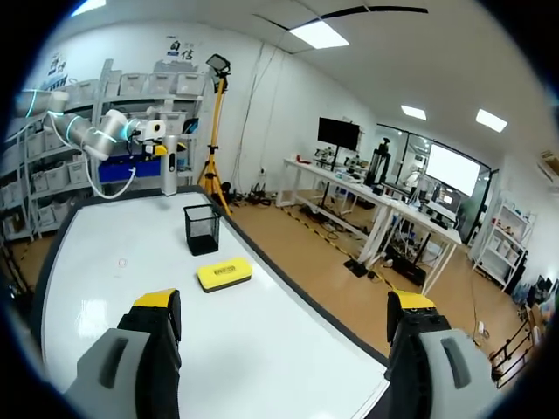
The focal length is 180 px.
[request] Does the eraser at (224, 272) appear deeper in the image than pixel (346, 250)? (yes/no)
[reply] No
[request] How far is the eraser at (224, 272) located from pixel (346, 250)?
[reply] distance from the eraser at (224, 272) to pixel (346, 250) is roughly 1.93 m
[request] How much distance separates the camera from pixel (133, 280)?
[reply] From the lens, pixel (133, 280) is about 0.27 m away.
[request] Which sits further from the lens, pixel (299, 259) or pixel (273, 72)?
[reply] Between pixel (273, 72) and pixel (299, 259), the more distant from the lens is pixel (273, 72).
